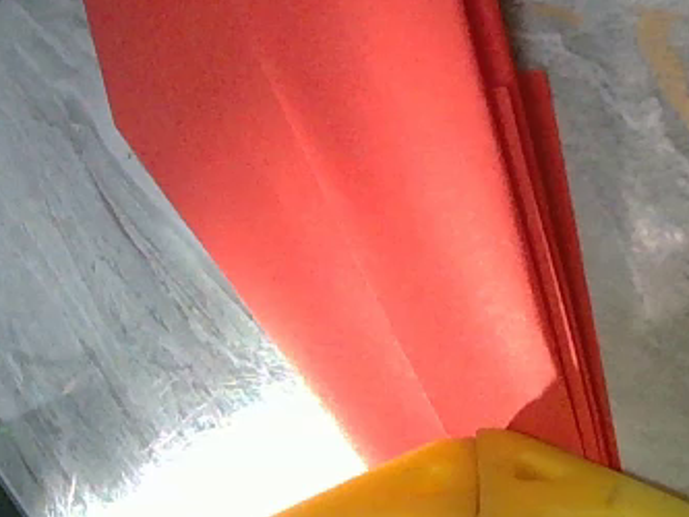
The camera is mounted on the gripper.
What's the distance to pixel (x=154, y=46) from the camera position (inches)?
5.0in
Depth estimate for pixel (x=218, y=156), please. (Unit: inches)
4.9in
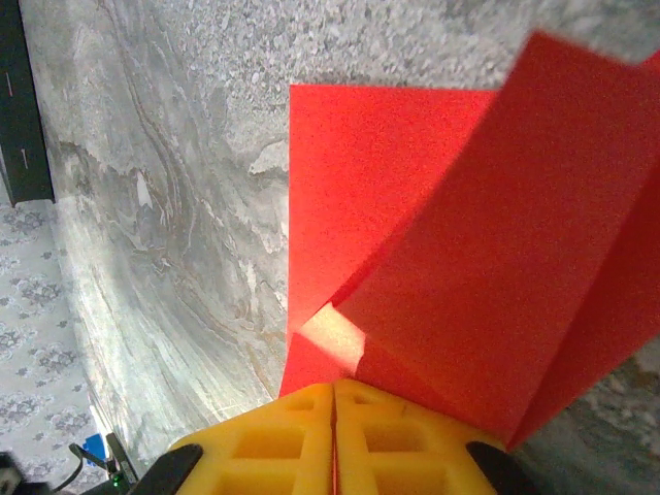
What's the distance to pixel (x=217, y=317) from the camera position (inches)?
6.0in
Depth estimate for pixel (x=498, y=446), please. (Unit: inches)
2.5in
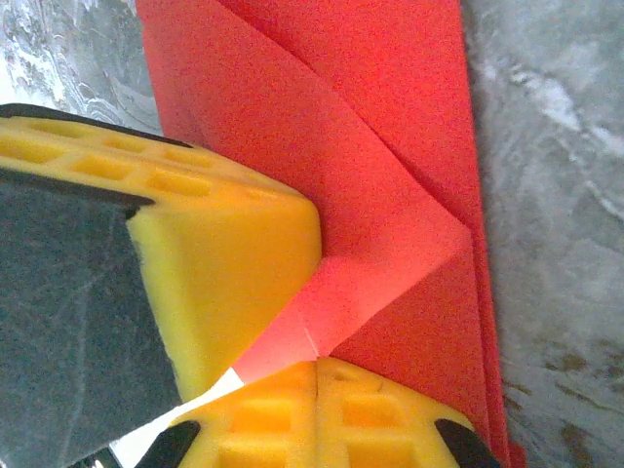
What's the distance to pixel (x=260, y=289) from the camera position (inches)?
2.7in
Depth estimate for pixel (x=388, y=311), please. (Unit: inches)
2.9in
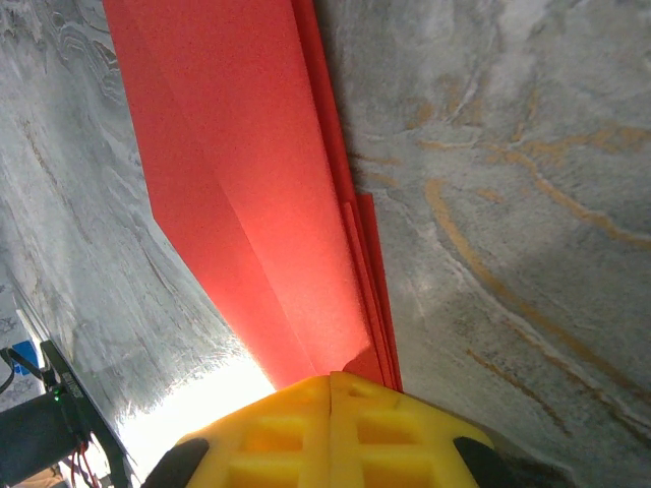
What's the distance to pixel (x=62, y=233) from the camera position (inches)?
10.3in
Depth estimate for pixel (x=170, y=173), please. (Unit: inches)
4.8in
